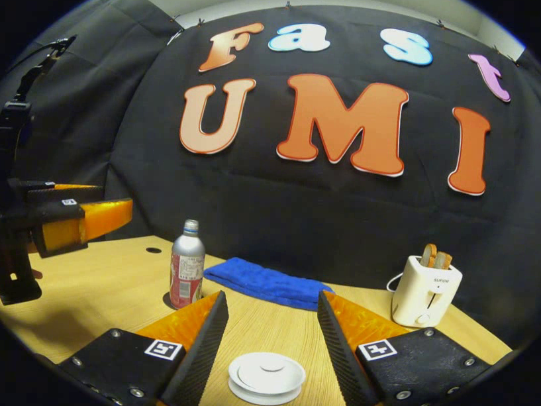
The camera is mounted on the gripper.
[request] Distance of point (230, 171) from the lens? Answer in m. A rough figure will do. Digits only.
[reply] 0.62
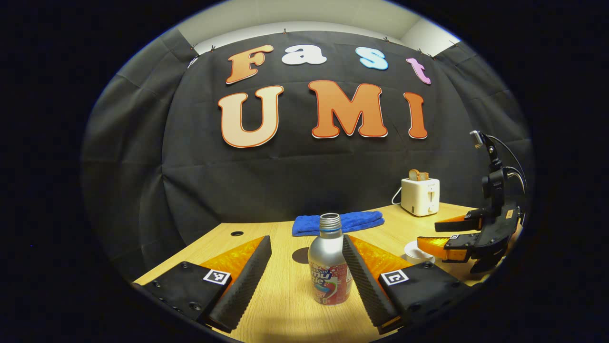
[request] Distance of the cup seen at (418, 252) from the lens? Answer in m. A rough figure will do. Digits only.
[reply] 0.20
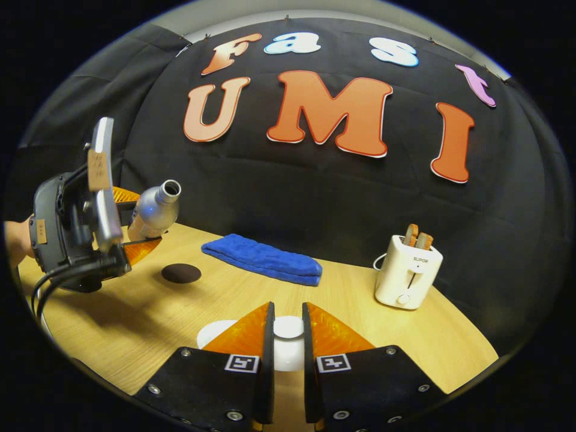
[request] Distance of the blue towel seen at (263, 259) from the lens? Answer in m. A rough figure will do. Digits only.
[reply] 0.51
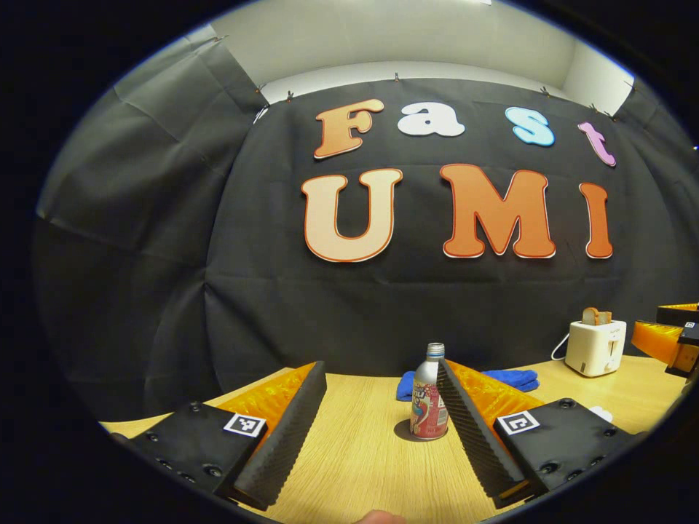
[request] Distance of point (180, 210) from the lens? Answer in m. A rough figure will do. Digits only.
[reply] 0.57
